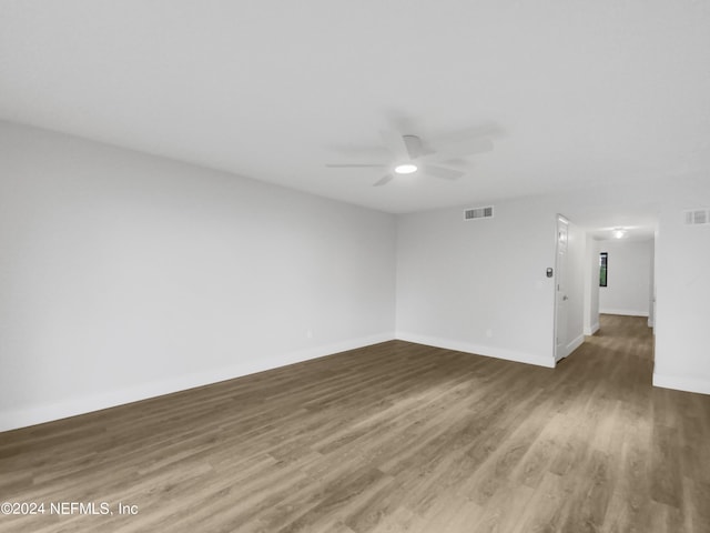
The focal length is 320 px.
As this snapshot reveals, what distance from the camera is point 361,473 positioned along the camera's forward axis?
226 centimetres

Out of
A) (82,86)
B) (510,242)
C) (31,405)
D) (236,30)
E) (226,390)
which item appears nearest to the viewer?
(236,30)

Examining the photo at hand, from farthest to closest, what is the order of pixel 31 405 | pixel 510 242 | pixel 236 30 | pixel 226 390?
pixel 510 242
pixel 226 390
pixel 31 405
pixel 236 30

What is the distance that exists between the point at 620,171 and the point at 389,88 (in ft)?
11.3

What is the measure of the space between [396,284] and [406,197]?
2198 millimetres

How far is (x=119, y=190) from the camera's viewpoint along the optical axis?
336cm

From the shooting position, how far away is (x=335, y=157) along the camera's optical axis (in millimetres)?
3535

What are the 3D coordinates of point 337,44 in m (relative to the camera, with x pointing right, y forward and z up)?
(-0.10, 1.79, 1.23)

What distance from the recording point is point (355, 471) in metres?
2.29

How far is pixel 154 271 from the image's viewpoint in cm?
358

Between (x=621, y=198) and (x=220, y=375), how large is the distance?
5.80 meters

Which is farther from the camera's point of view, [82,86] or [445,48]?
[82,86]

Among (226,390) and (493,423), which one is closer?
(493,423)

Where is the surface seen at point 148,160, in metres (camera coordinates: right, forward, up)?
(-2.29, 3.55, 1.17)

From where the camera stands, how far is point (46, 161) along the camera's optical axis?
9.74 ft

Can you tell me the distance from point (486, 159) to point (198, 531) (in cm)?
389

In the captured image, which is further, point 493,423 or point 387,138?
point 493,423

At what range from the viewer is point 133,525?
1762 millimetres

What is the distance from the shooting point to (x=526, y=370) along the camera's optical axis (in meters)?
4.72

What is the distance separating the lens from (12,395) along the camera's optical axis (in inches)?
110

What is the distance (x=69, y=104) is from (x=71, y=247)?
132 cm

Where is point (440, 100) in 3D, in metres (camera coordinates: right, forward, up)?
(0.63, 2.34, 1.21)

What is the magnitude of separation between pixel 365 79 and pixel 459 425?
3000 mm
